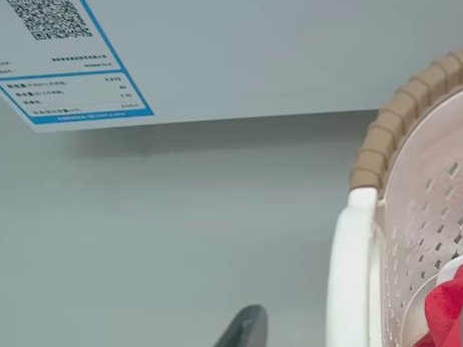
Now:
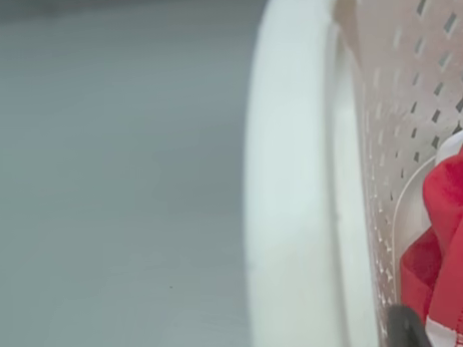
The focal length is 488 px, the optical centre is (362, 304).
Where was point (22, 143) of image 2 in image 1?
[117, 251]
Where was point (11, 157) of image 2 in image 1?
[107, 261]
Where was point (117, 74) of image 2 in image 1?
[196, 203]
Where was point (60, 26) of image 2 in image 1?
[156, 165]
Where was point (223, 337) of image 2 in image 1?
out of view
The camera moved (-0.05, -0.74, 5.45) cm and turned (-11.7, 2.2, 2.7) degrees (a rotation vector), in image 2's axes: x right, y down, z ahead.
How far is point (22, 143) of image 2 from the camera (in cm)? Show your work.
Same point in image 1: (117, 251)
Lens distortion: too large to triangulate
Depth by eye ~ 24.9 cm
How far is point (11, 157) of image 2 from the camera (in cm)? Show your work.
Same point in image 1: (107, 261)
Lens distortion: too large to triangulate
Depth by eye ~ 24.7 cm
